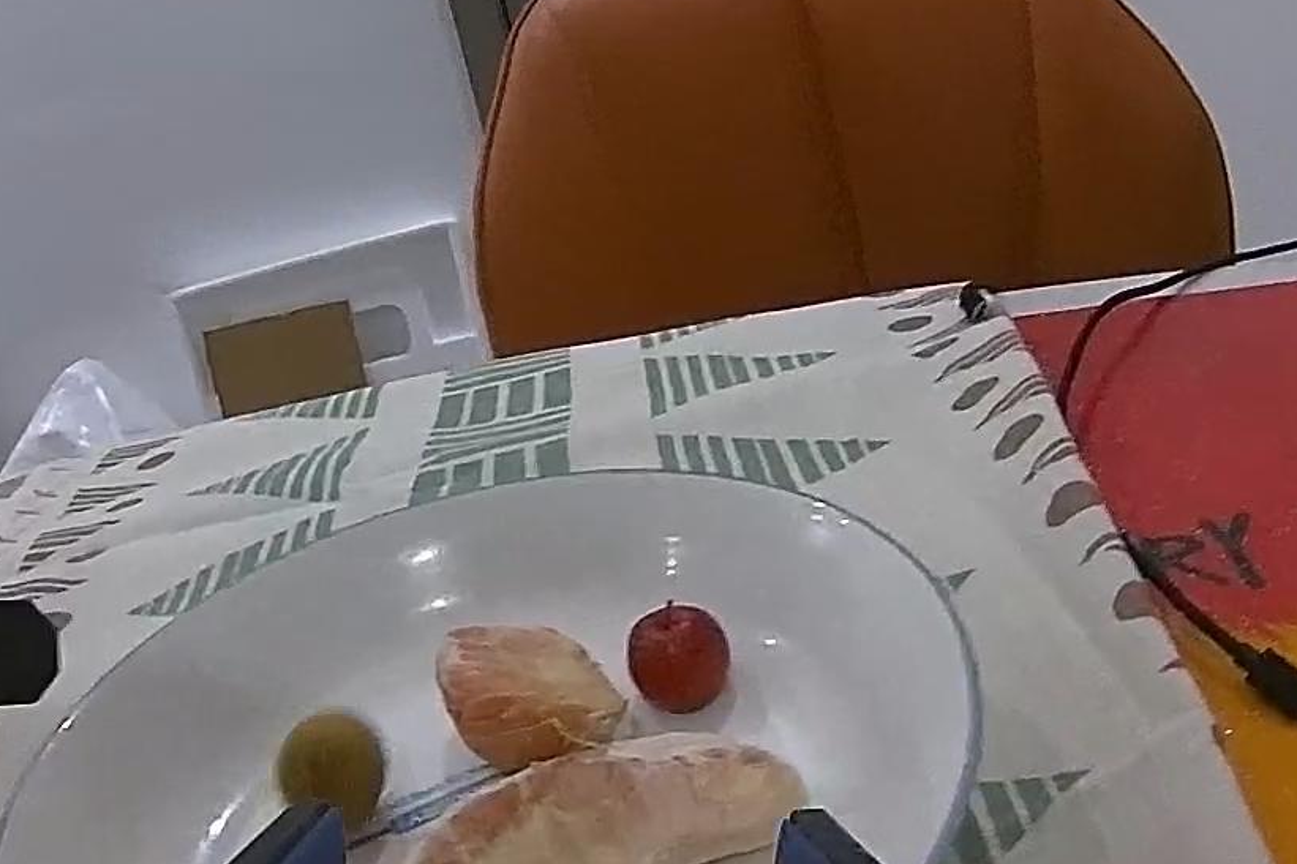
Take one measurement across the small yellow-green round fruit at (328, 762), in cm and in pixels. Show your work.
Actual size ≈ 2.4 cm
Endpoints: (285, 741), (383, 789)
Size in the image = sqrt((383 - 285)^2 + (789 - 741)^2) = 109 px
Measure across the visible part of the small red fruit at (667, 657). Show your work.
Actual size ≈ 2.3 cm
Endpoints: (627, 657), (729, 657)
Size in the image = 729 - 627 = 102 px
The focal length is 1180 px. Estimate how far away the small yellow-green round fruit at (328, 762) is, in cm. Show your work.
Depth = focal length * actual size / size in the image = 1180 * 2.4 / 109 = 26.0 cm
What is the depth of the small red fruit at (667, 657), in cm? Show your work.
Depth = focal length * actual size / size in the image = 1180 * 2.3 / 102 = 26.6 cm
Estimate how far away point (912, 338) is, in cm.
43.6
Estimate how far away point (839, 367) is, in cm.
42.6
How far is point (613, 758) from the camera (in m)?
0.234
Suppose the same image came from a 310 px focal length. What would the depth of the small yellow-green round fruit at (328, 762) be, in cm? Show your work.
Depth = focal length * actual size / size in the image = 310 * 2.4 / 109 = 6.8 cm
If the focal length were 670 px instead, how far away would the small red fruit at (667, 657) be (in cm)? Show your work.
Depth = focal length * actual size / size in the image = 670 * 2.3 / 102 = 15.1 cm
